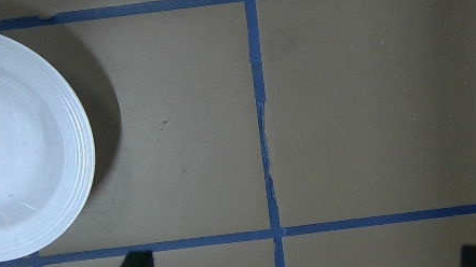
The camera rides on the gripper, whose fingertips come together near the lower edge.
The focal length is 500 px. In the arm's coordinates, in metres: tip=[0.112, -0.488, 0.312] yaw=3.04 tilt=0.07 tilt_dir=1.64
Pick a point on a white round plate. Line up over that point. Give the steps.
White round plate: at (7, 142)
Where the gripper would land: (276, 87)
Error right in the picture ≈ -0.256 m
Error up in the picture ≈ -0.046 m
Picture right, in the arm's axes = (cos(yaw), sin(yaw)) = (cos(3.04), sin(3.04)) = (-0.995, 0.101)
Picture up, in the arm's axes = (-sin(yaw), cos(yaw)) = (-0.101, -0.995)
Move = error right × picture right + error up × picture up = -0.256 × (-0.995, 0.101) + (-0.046) × (-0.101, -0.995) = (0.259, 0.020) m
Goal = tip + move = (0.112, -0.488) + (0.259, 0.020) = (0.371, -0.468) m
Length of the move = √(0.259² + 0.020²) = 0.260 m
Already lined up (within 0.02 m)? 0.260 ≥ 0.02, so no
